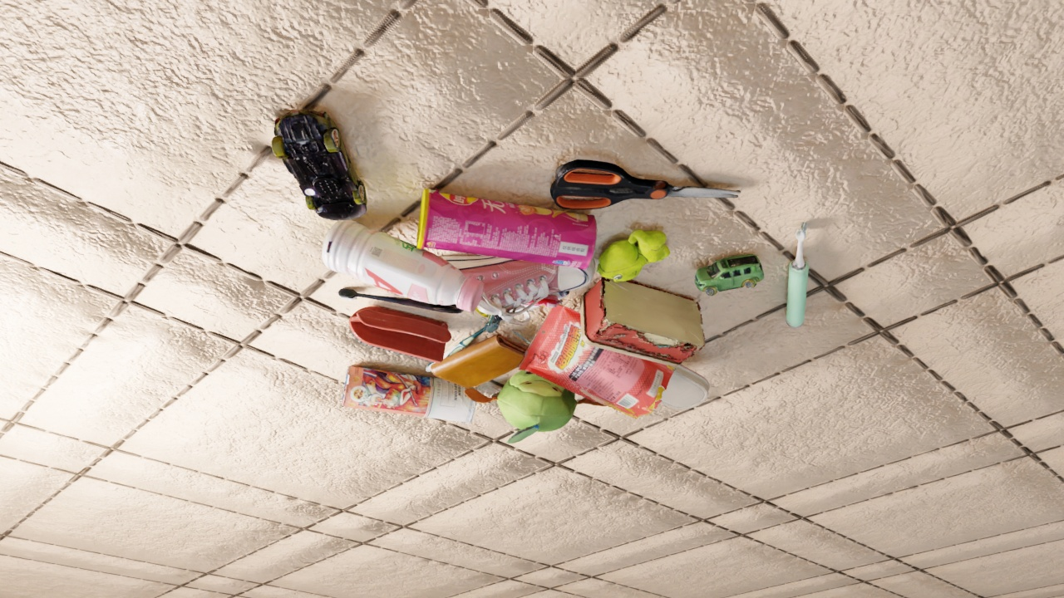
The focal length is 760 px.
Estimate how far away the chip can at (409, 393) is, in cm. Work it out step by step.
Edge pixels: (344, 385), (475, 404)
Real size parallel to the image plane ≈ 21.8 cm
Size in the image = sqrt((475 - 344)^2 + (404 - 385)^2) = 132 px
Distance from the camera = focal length * real size / size in the image = 760 * 21.8 / 132 = 125.5 cm
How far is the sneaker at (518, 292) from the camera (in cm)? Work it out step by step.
Edge pixels: (443, 258), (593, 267)
Real size parallel to the image plane ≈ 19.8 cm
Size in the image = sqrt((593 - 443)^2 + (267 - 258)^2) = 150 px
Distance from the camera = focal length * real size / size in the image = 760 * 19.8 / 150 = 100.3 cm
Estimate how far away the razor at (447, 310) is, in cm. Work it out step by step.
Edge pixels: (404, 304), (500, 323)
Real size parallel to the image plane ≈ 13.8 cm
Size in the image = sqrt((500 - 404)^2 + (323 - 304)^2) = 98 px
Distance from the camera = focal length * real size / size in the image = 760 * 13.8 / 98 = 107.0 cm
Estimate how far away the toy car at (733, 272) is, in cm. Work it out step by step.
Edge pixels: (694, 282), (762, 268)
Real size parallel to the image plane ≈ 9.3 cm
Size in the image = sqrt((762 - 694)^2 + (282 - 268)^2) = 69 px
Distance from the camera = focal length * real size / size in the image = 760 * 9.3 / 69 = 102.4 cm
